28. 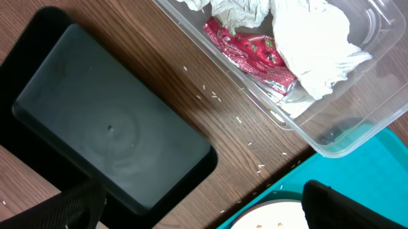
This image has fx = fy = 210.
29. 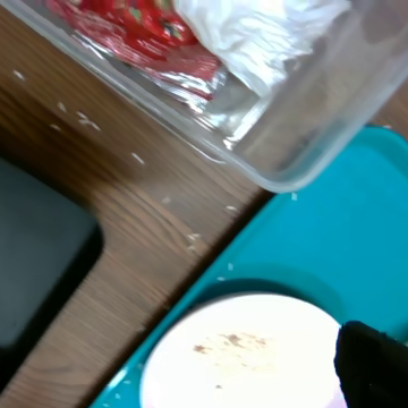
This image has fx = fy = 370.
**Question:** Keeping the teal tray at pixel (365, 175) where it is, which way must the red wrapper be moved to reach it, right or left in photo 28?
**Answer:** right

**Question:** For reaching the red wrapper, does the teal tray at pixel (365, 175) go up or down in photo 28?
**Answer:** up

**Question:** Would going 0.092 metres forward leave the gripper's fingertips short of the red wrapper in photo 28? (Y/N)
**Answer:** Y

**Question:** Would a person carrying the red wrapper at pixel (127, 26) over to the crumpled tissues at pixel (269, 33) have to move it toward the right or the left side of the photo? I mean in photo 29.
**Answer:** right

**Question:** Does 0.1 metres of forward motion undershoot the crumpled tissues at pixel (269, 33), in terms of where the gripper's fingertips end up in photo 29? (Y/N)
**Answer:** Y

